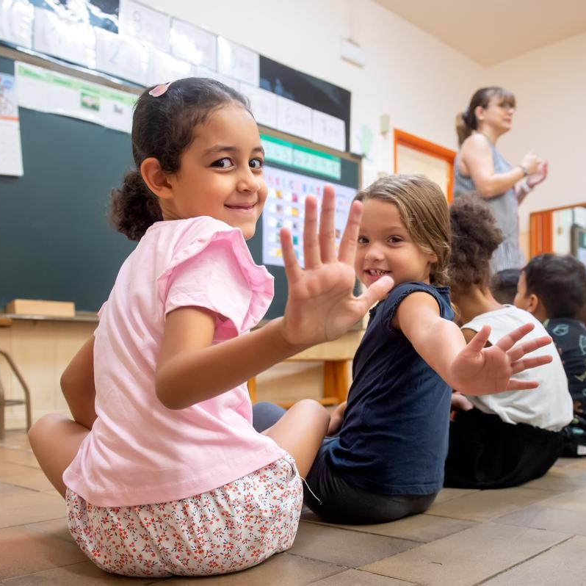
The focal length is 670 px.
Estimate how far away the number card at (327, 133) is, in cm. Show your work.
Opposite edges: (312, 110), (345, 150)
Real span ~ 36.9 cm
Span in pixels = sqrt((345 - 312)**2 + (150 - 110)**2) = 52 px
Depth = focal length * real span / span in pixels = 670 * 36.9 / 52 = 475.4 cm
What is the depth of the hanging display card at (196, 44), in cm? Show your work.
Opposite edges: (172, 18), (215, 70)
Real span ~ 40.3 cm
Span in pixels = sqrt((215 - 172)**2 + (70 - 18)**2) = 67 px
Depth = focal length * real span / span in pixels = 670 * 40.3 / 67 = 403.0 cm
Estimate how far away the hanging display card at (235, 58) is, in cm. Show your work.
Opposite edges: (218, 36), (257, 85)
Real span ~ 39.9 cm
Span in pixels = sqrt((257 - 218)**2 + (85 - 36)**2) = 63 px
Depth = focal length * real span / span in pixels = 670 * 39.9 / 63 = 424.3 cm
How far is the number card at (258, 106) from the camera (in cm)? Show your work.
Opposite edges: (244, 82), (273, 128)
Real span ~ 35.3 cm
Span in pixels = sqrt((273 - 244)**2 + (128 - 82)**2) = 54 px
Depth = focal length * real span / span in pixels = 670 * 35.3 / 54 = 438.0 cm
